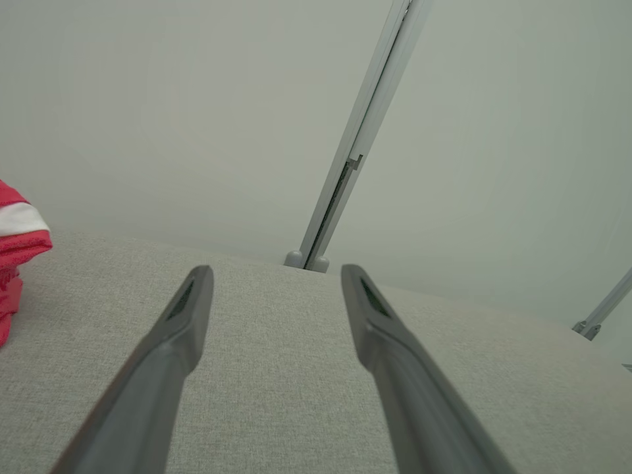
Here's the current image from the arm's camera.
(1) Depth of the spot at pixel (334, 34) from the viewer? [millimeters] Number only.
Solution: 616
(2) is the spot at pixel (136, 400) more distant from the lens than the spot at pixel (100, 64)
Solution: No
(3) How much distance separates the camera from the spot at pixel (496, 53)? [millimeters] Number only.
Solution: 693
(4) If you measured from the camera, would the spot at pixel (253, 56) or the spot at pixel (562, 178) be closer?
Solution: spot at pixel (253, 56)
